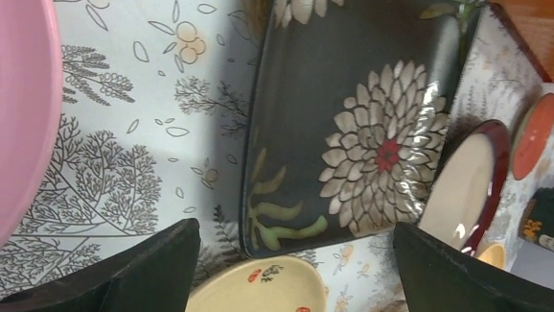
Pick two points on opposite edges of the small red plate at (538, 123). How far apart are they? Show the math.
True size ≈ 11.4 cm
Edges: (515, 177), (549, 93)
Apparent size = sqrt((549 - 515)^2 + (177 - 93)^2) = 91 px
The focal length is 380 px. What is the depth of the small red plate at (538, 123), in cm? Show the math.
Depth = focal length * true size / apparent size = 380 * 11.4 / 91 = 47.6 cm
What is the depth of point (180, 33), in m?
0.164
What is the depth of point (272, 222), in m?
0.215
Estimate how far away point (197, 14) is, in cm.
16.7
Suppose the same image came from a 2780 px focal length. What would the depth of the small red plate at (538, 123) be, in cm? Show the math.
Depth = focal length * true size / apparent size = 2780 * 11.4 / 91 = 348.3 cm
